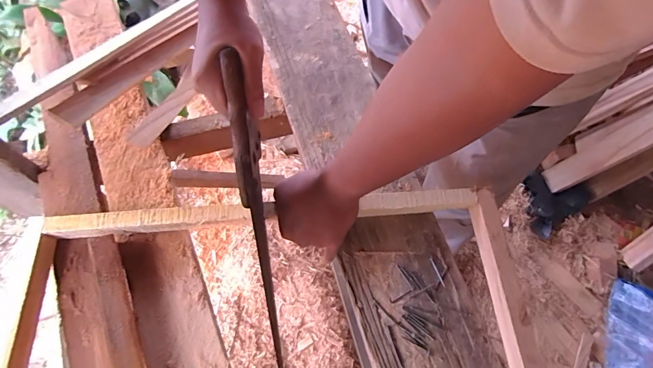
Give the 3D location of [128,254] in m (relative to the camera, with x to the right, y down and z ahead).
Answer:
(-0.281, 0.101, 0.519)

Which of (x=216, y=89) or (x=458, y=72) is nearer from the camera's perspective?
(x=458, y=72)

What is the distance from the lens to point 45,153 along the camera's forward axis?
0.575 meters

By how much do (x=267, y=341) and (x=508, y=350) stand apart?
0.599 m

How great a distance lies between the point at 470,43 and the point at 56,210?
1.915 feet

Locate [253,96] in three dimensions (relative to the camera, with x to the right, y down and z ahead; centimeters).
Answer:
(-7.8, -9.3, 39.2)

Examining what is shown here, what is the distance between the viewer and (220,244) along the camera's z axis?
99.0 centimetres

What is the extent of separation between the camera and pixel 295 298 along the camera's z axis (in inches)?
37.08

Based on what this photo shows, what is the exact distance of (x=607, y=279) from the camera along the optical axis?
3.532 ft

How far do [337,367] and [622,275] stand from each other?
884 millimetres

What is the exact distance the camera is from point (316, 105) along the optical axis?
0.599m

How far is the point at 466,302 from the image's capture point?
1.581ft

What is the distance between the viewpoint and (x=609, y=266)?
3.570ft

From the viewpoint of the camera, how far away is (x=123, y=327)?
44.6cm

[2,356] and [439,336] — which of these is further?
[2,356]

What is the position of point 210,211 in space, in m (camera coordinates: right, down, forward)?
(-0.156, 0.037, 0.494)

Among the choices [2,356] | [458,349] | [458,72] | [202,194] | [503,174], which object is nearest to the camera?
[458,72]

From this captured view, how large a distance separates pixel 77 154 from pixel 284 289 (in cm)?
57.0

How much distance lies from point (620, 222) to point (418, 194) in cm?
104.4

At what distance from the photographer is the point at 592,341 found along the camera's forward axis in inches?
39.75

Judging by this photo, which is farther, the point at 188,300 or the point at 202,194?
the point at 202,194

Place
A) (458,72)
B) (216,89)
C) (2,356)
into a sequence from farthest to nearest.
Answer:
(2,356), (216,89), (458,72)

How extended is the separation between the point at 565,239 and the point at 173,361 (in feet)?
3.755
